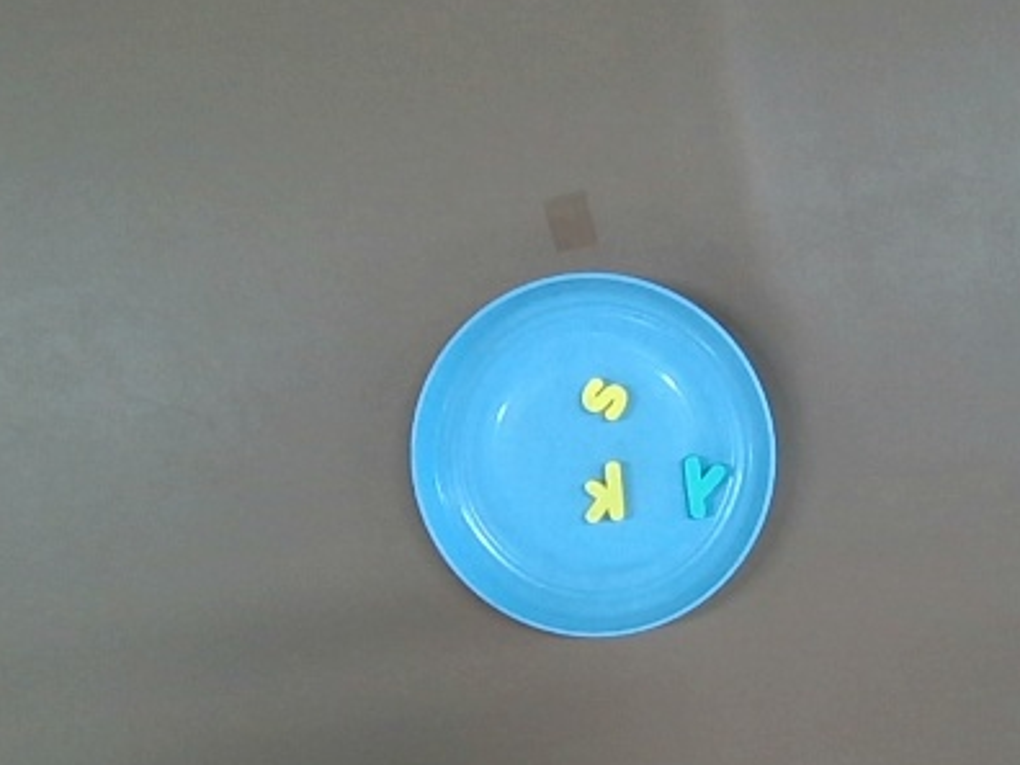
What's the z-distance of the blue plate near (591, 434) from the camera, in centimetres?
Somewhere near 55.8 centimetres.
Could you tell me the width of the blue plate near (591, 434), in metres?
Around 0.197 metres across.
